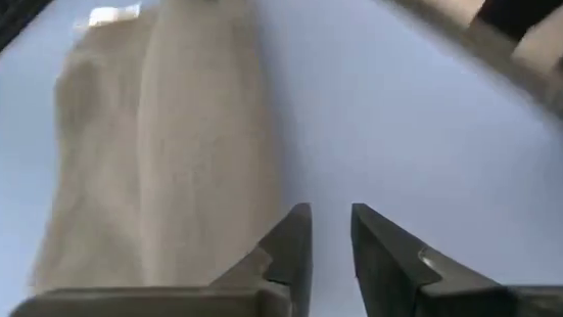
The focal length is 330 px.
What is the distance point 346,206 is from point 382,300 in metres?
0.112

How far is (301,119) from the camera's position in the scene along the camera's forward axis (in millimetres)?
208

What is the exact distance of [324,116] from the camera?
204 millimetres

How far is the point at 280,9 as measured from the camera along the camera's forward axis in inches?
9.28

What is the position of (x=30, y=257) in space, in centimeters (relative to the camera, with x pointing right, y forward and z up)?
(-17.1, 23.3, -6.7)

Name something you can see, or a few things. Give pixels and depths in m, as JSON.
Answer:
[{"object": "white tag", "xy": [107, 15], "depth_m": 0.279}]

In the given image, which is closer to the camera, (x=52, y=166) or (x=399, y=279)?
(x=399, y=279)

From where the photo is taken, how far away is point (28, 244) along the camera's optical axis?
237 millimetres

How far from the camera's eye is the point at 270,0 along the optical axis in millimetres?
241

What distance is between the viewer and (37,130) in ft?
0.877

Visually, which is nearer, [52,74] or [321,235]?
[321,235]

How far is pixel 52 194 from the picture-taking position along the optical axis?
0.795 feet

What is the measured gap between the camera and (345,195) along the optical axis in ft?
0.613

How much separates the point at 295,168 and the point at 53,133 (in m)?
0.193

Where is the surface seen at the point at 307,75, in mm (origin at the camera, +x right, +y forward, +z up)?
(17, 215, 54)

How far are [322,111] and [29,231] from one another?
221 millimetres

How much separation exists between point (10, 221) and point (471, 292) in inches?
12.00

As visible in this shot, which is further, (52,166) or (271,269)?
(52,166)
